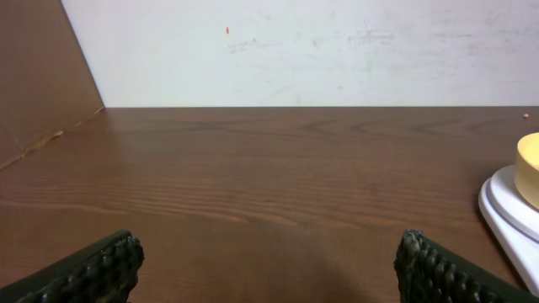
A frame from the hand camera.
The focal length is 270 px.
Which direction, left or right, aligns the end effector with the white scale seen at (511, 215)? right
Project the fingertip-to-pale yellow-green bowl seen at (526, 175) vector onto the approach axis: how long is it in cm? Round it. 15 cm
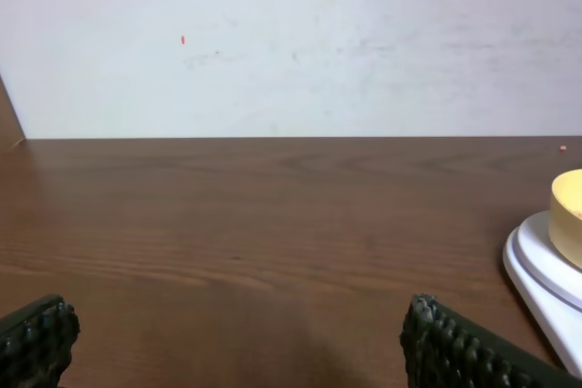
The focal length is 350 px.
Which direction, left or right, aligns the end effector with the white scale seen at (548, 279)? right
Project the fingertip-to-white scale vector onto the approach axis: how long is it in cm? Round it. 13 cm
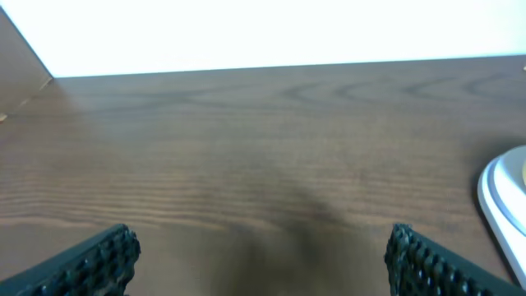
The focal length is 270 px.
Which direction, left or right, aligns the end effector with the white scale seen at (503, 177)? right
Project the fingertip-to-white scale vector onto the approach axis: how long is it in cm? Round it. 15 cm
